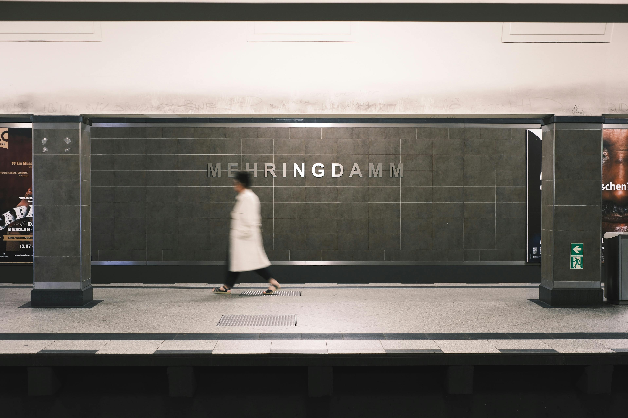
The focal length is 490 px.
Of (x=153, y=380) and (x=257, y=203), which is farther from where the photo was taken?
(x=257, y=203)

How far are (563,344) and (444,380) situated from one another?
1178 millimetres

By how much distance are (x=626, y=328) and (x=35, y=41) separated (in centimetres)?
784

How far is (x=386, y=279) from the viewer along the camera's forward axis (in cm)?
896

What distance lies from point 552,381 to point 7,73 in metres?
7.39

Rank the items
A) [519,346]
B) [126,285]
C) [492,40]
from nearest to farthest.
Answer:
[519,346], [492,40], [126,285]

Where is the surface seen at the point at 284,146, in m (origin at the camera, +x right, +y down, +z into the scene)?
(-0.54, -1.14, 8.85)

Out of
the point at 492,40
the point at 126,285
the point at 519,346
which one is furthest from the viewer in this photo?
the point at 126,285

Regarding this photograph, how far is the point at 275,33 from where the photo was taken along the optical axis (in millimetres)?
6234

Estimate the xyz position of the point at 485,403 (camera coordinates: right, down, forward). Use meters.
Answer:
(1.61, 1.83, 4.56)

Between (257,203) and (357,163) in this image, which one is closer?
(257,203)

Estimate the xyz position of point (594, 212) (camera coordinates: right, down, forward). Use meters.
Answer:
(3.71, 0.04, 6.43)

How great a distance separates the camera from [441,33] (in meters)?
6.23

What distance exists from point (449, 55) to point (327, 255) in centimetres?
418

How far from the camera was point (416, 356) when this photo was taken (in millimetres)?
4273

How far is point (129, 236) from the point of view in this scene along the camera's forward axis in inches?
349

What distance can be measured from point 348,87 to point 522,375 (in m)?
3.95

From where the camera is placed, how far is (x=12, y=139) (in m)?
8.66

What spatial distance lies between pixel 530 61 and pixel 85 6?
5372mm

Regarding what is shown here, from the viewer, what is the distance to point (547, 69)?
6.30m

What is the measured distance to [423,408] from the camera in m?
4.62

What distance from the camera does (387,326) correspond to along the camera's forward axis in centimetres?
527

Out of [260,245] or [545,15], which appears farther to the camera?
[260,245]
